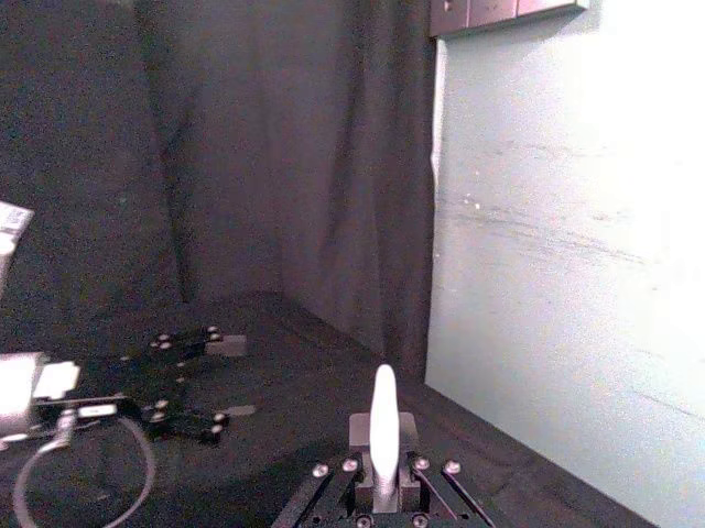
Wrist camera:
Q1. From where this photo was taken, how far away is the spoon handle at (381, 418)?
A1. That's 5.6in.

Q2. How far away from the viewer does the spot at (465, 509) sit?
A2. The depth is 4.5in.

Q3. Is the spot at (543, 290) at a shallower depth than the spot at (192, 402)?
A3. no

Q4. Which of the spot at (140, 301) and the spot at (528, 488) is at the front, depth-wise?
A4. The spot at (528, 488) is nearer the lens.

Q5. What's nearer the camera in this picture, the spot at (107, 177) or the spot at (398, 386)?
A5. The spot at (398, 386) is nearer.

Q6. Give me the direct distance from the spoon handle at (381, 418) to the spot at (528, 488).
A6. Approximately 12.6in.

